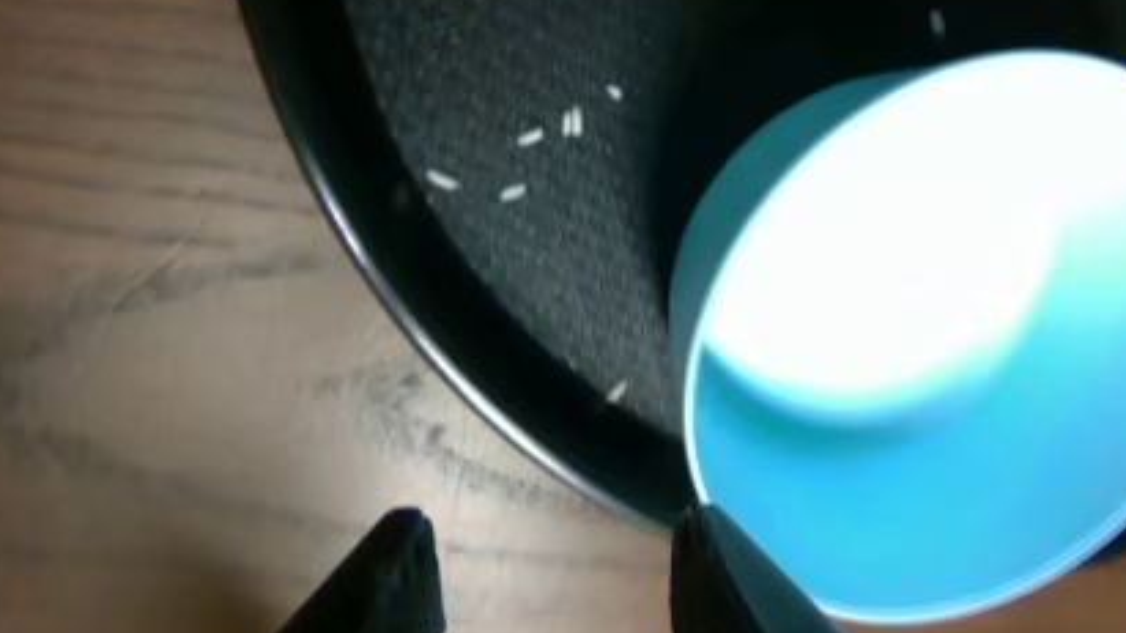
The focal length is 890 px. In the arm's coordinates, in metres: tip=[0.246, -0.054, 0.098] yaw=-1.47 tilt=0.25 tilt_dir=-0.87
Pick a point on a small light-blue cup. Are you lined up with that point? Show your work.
Small light-blue cup: at (962, 294)
Going straight down, the gripper lands at: (455, 249)
Gap right in the image ≈ 0.126 m
Gap up in the image ≈ -0.019 m
Image right, in the arm's axes = (cos(yaw), sin(yaw)) = (cos(-1.47), sin(-1.47)) = (0.101, -0.995)
Image up, in the arm's axes = (-sin(yaw), cos(yaw)) = (0.995, 0.101)
Move = gap right * image right + gap up * image up = 0.126 * (0.101, -0.995) + (-0.019) * (0.995, 0.101) = (-0.006, -0.127) m
Goal = tip + move = (0.246, -0.054) + (-0.006, -0.127) = (0.240, -0.181) m
Distance to move = sqrt((-0.006)^2 + (-0.127)^2) = 0.127 m
Lined up (within 0.02 m)? 0.127 >= 0.02, so no
